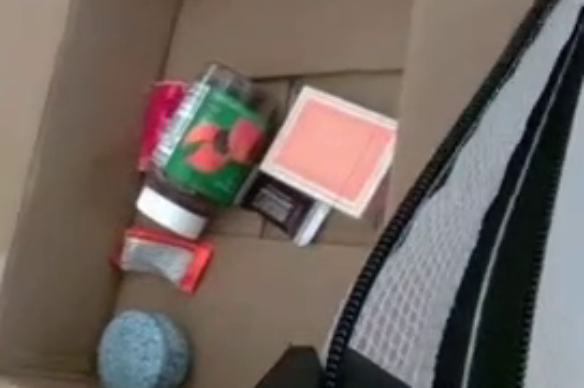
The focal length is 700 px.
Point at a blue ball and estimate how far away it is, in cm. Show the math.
Position in the image: (144, 348)
Opposite edges: (97, 356), (190, 356)
Apparent size = 190 - 97 = 93 px
True size ~ 6.6 cm
Distance = focal length * true size / apparent size = 700 * 6.6 / 93 = 49.7 cm
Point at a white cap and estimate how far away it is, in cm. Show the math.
Position in the image: (155, 204)
Opposite edges: (138, 197), (200, 231)
Apparent size = sqrt((200 - 138)**2 + (231 - 197)**2) = 71 px
True size ~ 5.0 cm
Distance = focal length * true size / apparent size = 700 * 5.0 / 71 = 49.3 cm
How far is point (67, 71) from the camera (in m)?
0.499
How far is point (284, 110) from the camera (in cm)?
51.2
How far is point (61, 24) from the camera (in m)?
0.498
